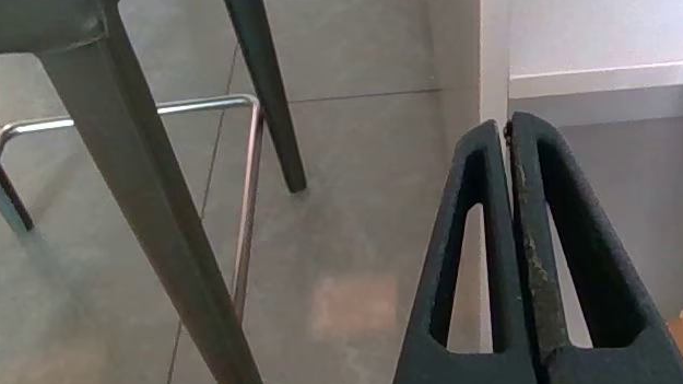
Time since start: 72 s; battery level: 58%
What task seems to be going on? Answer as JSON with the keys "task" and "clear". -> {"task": "unknown; no object is being handled", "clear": false}
Which has more distance from the camera: the stool leg @ <167, 240> or the spot at <113, 299>? -> The spot at <113, 299>
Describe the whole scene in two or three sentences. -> The camera looks down at a grey tiled floor, with the dark legs and shiny metal footrest of a stool on the left. A pale panel or wall edge runs down the right side. Two black gripper fingers with triangular cut-outs reach in from the bottom right.
Depth reading at the spot at <420, 153>? No need to be exact. Write numbers in words. -> One hundred five centimetres
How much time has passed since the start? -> 72 s
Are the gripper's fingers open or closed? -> Closed, or nearly so
